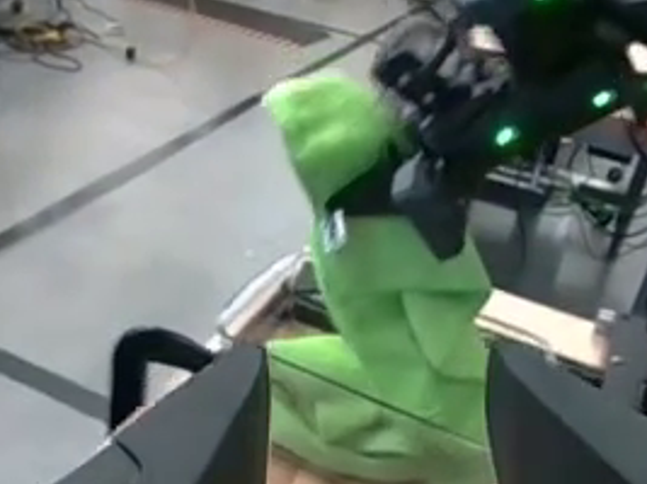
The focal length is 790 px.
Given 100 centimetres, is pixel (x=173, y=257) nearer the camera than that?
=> nope
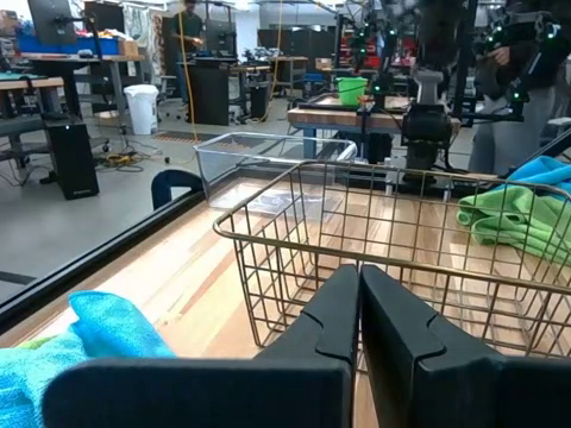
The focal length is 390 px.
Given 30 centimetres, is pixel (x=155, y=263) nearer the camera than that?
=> nope
